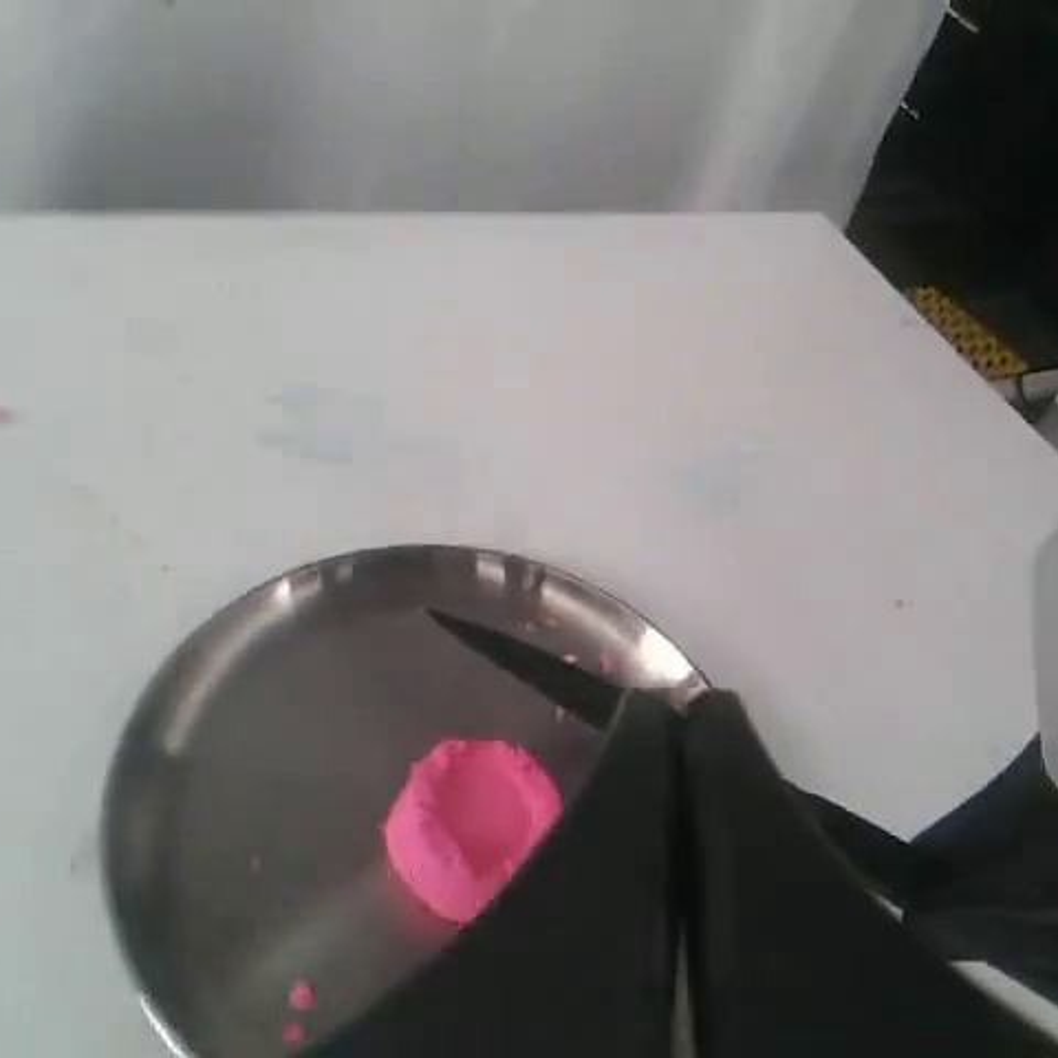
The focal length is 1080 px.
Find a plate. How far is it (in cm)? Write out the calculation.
Pixel: (281, 728)
Edge pixels: (136, 972), (546, 565)
Size in pixels = sqrt((546 - 136)**2 + (972 - 565)**2) = 578 px
Real size ~ 24.4 cm
Depth = focal length * real size / size in pixels = 1080 * 24.4 / 578 = 45.6 cm
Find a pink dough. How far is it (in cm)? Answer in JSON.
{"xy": [477, 805], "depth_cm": 42.9}
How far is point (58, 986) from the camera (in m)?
0.355
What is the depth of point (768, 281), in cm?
88.3
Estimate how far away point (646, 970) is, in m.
0.068
